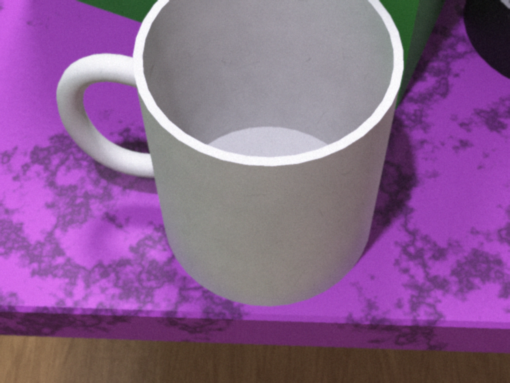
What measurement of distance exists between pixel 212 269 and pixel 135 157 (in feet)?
0.192

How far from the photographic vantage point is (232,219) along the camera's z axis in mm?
306

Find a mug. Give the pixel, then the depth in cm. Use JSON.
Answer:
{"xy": [256, 108], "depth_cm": 39.3}

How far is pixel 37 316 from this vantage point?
0.368 m

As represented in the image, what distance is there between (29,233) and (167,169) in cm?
10.5

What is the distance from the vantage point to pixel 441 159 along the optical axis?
1.311 feet

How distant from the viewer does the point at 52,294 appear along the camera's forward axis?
367mm

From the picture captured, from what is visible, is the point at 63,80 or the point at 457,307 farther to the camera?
the point at 457,307

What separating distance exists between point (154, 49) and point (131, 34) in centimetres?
13.0

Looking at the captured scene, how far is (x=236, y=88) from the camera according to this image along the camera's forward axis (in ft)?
1.239

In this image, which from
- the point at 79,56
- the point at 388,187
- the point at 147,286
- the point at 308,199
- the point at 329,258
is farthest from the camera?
the point at 79,56

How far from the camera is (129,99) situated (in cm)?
41.9

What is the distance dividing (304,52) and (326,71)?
1.2cm

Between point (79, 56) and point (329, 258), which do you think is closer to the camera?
point (329, 258)

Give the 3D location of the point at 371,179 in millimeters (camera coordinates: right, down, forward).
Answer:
(42, -4, 317)

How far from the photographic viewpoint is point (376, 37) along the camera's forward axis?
315 mm

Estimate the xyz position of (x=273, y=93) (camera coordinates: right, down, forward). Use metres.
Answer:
(0.008, -0.042, 0.384)

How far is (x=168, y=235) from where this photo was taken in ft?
1.208
